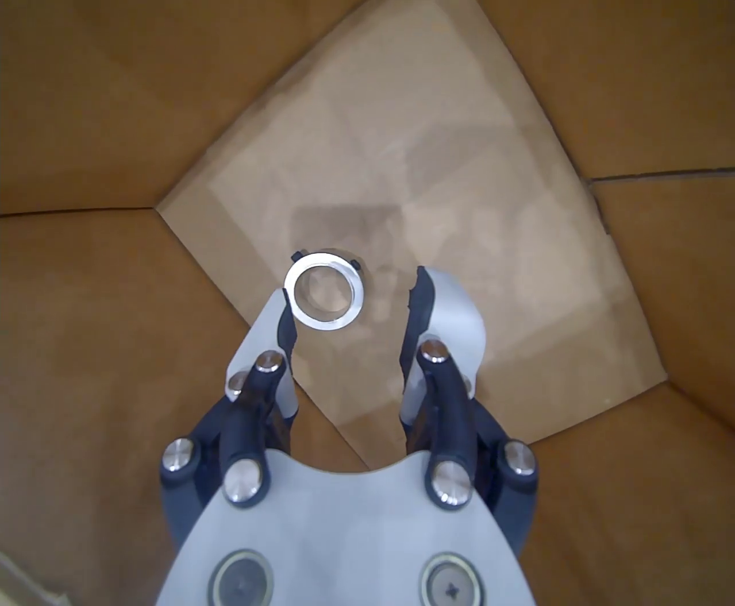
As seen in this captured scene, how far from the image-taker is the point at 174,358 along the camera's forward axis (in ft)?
0.453

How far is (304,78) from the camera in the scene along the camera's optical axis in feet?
0.444

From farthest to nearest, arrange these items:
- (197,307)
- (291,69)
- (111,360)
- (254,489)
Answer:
(197,307) → (291,69) → (111,360) → (254,489)

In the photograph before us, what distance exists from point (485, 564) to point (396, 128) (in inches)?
6.70

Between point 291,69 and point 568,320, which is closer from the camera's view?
point 291,69

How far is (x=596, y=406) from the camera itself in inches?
7.40

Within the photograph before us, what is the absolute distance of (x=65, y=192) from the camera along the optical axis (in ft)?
0.352

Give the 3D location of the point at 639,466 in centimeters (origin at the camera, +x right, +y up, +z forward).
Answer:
(15.7, -9.5, 14.9)

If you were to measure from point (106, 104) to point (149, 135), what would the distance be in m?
0.028

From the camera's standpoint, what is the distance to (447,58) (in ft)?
0.419

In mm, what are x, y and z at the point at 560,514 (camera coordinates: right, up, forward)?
(111, -122, 153)

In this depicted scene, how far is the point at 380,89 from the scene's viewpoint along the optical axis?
0.444ft

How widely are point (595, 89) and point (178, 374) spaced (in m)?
0.222

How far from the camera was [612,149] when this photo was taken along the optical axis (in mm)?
104

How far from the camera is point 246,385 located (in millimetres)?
77

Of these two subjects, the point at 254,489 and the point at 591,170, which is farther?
the point at 591,170

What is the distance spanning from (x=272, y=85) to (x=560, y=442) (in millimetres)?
292
